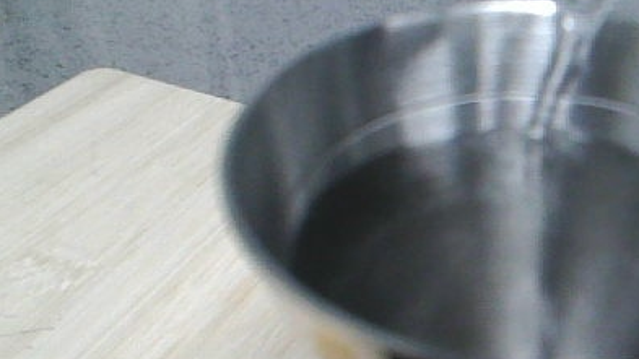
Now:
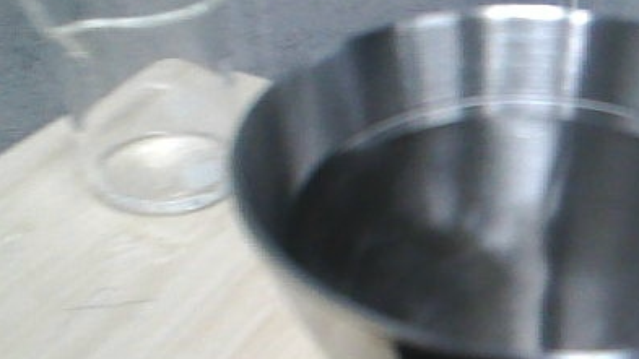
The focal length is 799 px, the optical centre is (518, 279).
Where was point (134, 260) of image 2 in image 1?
[34, 286]
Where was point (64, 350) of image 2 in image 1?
out of view
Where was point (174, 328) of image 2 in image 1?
out of view
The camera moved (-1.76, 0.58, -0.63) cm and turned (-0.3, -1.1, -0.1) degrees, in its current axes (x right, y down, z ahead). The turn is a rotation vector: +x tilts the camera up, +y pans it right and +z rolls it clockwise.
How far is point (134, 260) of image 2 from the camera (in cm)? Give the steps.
In image 1: (34, 286)
Lens distortion: too large to triangulate
Depth by eye ≈ 22.1 cm
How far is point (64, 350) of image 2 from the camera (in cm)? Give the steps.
In image 1: out of view, so can't triangulate
Depth by eye ≈ 19.4 cm
